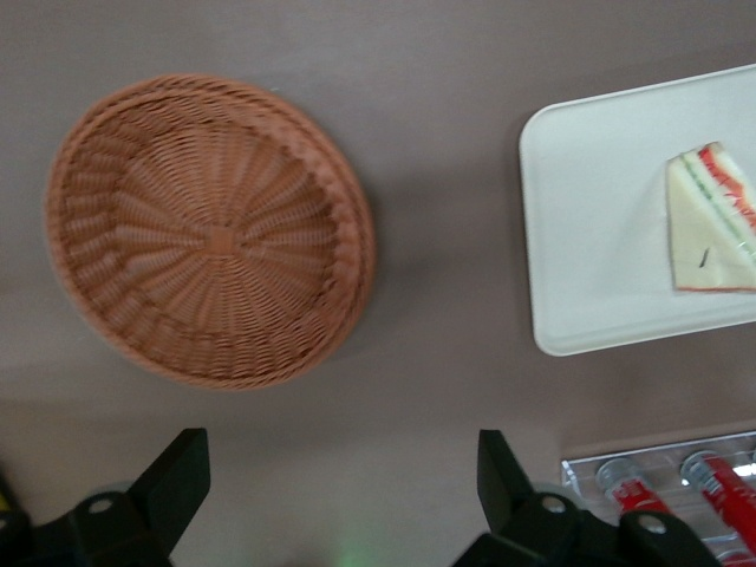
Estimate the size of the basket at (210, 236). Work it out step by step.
Real size ≈ 28.9 cm
Edges: (88, 110), (331, 352)
Apparent size = sqrt((331 - 88)^2 + (352 - 110)^2) = 343 px
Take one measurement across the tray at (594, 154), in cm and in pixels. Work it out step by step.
Real size ≈ 26.9 cm
Edges: (636, 88), (655, 338)
Apparent size = sqrt((655 - 636)^2 + (338 - 88)^2) = 251 px
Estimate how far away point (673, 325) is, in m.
0.511
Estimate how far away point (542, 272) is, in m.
0.484
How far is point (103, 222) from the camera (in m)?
0.434
